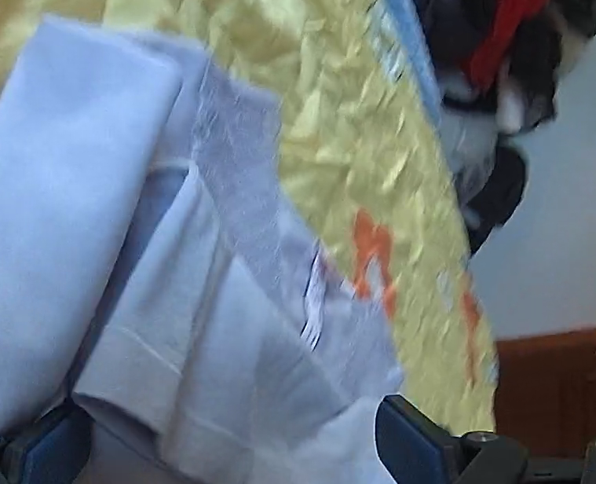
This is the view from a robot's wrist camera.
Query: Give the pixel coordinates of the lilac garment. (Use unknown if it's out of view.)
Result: [117, 232]
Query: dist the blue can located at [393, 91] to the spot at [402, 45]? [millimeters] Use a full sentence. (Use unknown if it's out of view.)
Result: unknown
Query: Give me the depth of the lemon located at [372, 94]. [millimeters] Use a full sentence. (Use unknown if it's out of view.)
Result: unknown
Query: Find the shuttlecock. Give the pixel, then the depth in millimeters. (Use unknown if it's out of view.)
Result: unknown
